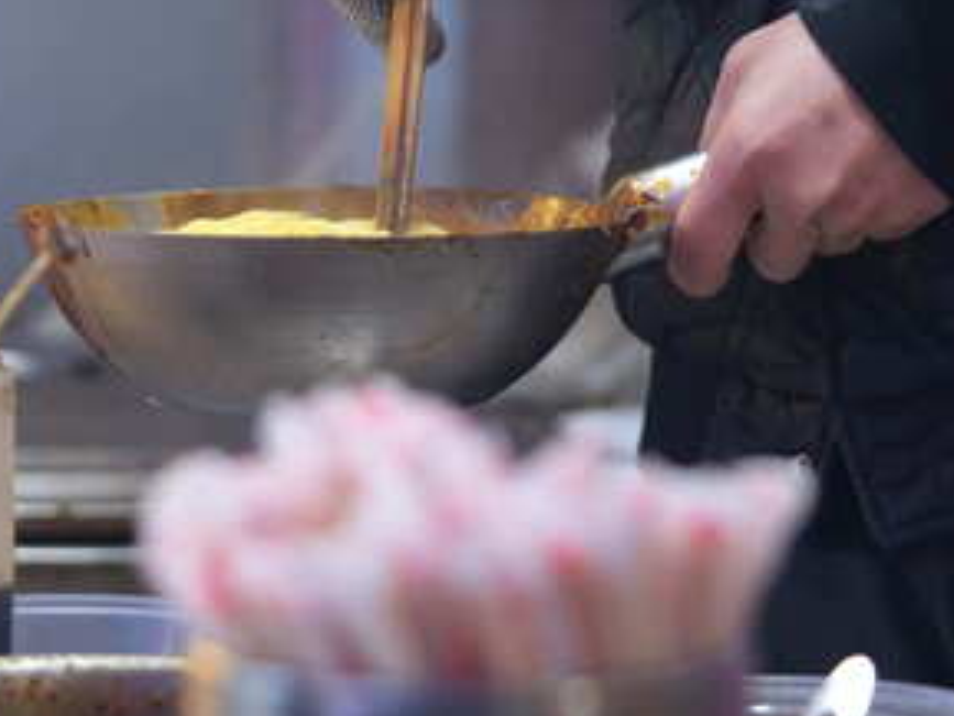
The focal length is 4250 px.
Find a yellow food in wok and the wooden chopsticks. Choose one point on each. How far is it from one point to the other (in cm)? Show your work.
Yellow food in wok: at (295, 226), depth ≈ 181.6 cm
Wooden chopsticks: at (407, 67), depth ≈ 189.0 cm
Gap across the image ≈ 8.5 cm
Depth gap = 189.0 - 181.6 = 7.4 cm
Straight-line distance = √(gap across the image² + depth gap²) = √(8.5² + 7.4²) = 11.3 cm
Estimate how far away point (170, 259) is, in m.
1.69
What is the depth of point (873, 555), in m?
2.05
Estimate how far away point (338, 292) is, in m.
1.69
